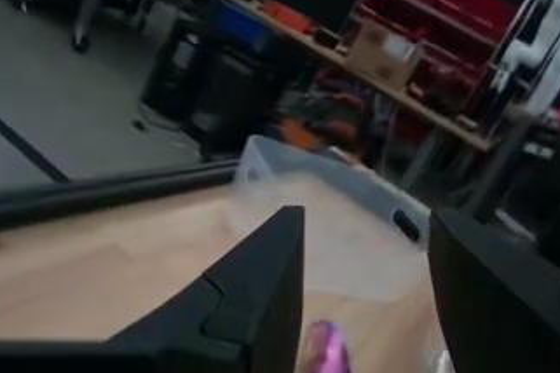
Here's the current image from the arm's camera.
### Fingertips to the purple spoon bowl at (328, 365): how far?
Approximately 0.304 metres.

